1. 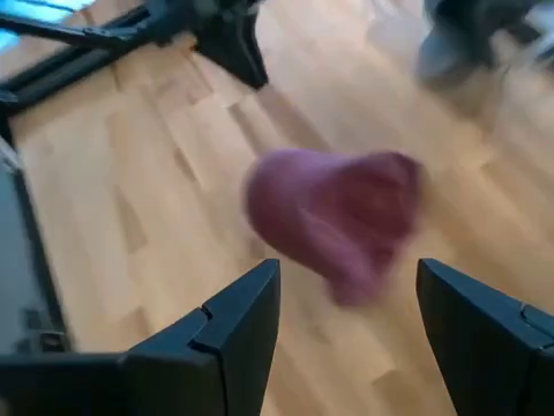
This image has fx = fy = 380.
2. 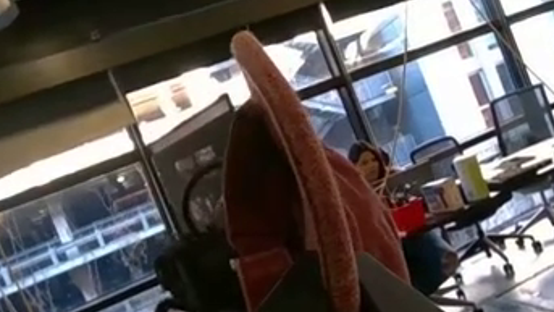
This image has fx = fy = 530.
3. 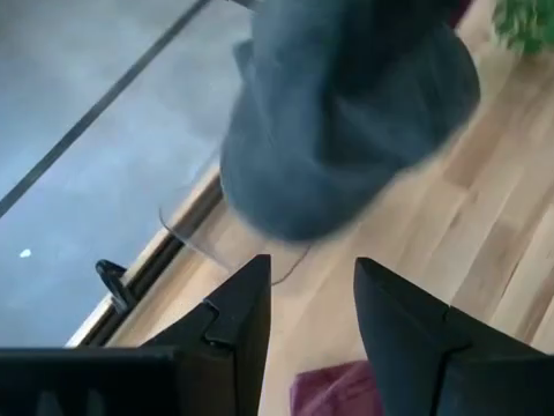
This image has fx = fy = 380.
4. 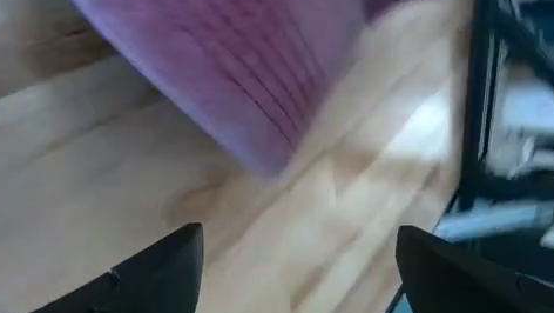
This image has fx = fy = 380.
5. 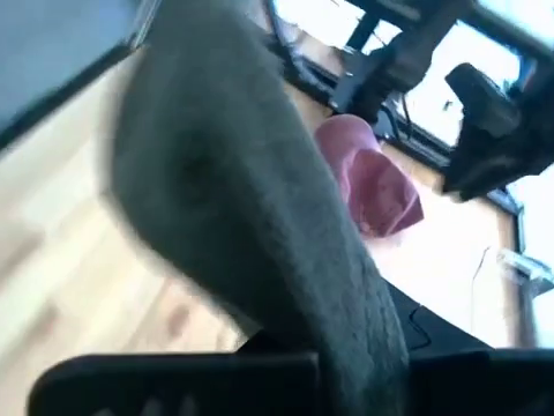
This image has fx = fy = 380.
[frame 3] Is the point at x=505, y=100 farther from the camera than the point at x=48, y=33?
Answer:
no
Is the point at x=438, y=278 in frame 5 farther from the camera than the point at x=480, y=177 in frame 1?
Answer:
yes
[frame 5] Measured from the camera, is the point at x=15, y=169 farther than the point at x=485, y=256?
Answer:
no
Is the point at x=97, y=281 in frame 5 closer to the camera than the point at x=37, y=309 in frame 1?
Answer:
yes
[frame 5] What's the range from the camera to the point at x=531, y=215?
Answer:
roughly 705 mm
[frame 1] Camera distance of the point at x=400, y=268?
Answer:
roughly 422 mm
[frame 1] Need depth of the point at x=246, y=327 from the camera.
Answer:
roughly 70 mm
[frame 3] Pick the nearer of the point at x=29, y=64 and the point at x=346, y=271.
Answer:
the point at x=346, y=271
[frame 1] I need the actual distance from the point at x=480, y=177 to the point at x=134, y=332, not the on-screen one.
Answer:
roughly 468 mm
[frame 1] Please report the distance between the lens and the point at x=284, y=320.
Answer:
roughly 434 mm
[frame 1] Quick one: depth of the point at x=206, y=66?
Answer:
roughly 633 mm
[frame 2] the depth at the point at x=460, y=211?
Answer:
roughly 2732 mm
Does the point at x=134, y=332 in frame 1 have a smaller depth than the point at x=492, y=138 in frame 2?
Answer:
yes
